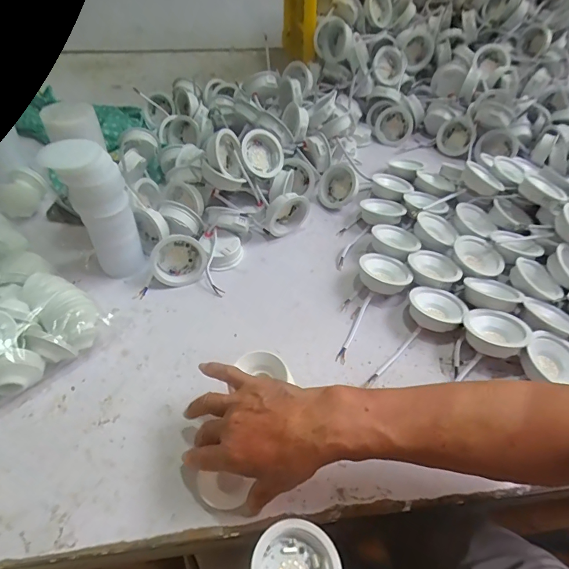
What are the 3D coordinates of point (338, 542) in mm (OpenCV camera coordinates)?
(67, 318, 501)

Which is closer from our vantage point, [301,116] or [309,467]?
[309,467]

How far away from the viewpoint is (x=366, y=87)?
0.820 meters

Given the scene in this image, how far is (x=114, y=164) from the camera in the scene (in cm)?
47.0

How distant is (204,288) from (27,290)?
8.03 inches

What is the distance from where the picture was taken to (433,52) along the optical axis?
2.788 feet

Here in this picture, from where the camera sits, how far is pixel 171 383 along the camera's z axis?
0.454 m

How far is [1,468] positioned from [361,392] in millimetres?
352

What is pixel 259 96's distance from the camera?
777mm

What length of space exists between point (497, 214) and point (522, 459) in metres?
0.436

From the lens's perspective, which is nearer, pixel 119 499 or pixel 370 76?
pixel 119 499

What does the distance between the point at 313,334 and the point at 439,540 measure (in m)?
0.295

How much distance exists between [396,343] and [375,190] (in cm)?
28.8

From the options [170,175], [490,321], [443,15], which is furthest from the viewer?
[443,15]

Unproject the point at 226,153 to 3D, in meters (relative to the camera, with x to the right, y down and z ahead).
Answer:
(-0.088, -0.198, 0.613)

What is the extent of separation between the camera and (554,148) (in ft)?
2.373

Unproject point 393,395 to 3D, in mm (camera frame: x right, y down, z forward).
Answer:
(85, 86, 315)

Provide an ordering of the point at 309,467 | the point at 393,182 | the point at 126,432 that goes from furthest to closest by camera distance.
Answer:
the point at 393,182
the point at 126,432
the point at 309,467

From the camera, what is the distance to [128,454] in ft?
1.316

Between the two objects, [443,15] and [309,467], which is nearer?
[309,467]

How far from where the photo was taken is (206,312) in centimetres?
52.5

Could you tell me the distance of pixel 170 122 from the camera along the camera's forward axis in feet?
2.462

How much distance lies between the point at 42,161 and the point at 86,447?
0.306 m
